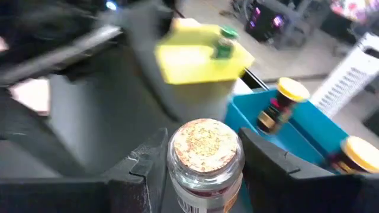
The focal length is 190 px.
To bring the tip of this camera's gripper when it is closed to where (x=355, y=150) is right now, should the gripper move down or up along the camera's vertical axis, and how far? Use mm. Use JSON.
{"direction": "down", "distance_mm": 41}

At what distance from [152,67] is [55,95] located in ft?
1.00

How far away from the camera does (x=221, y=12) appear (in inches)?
147.87

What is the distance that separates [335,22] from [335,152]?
15.368 ft

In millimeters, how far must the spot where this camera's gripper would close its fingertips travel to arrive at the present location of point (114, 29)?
100

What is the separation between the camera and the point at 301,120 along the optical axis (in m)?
0.42

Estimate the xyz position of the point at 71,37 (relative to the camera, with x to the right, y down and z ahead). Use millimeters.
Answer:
(-75, -44, 123)

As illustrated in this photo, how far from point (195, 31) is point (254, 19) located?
3143mm

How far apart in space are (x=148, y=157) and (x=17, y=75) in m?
0.10

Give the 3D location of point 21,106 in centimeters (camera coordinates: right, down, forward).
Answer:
(-9.1, 0.0, 10.5)

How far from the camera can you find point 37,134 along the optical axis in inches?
3.89

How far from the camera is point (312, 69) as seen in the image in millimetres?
2880

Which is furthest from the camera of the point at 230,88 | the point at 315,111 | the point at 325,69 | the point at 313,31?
the point at 313,31

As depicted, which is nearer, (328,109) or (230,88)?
(230,88)

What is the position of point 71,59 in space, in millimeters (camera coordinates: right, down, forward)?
(-78, -31, 128)

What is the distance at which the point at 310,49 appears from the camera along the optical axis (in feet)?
11.54

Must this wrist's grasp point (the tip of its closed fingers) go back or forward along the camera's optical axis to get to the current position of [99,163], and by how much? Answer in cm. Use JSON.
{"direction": "forward", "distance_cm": 16.3}

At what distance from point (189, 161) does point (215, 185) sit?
0.01 m

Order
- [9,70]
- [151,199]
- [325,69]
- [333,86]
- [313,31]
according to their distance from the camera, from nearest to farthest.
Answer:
[151,199]
[9,70]
[333,86]
[325,69]
[313,31]

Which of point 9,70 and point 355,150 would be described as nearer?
point 9,70

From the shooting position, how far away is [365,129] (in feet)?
6.76

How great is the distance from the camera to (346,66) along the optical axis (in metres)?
1.13

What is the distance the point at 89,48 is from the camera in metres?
0.13

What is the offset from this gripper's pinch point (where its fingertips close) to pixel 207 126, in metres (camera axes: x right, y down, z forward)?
(-0.001, -0.009, -0.017)

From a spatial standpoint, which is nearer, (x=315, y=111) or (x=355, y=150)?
(x=355, y=150)

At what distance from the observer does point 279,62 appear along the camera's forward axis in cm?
282.2

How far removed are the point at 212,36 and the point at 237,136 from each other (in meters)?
0.57
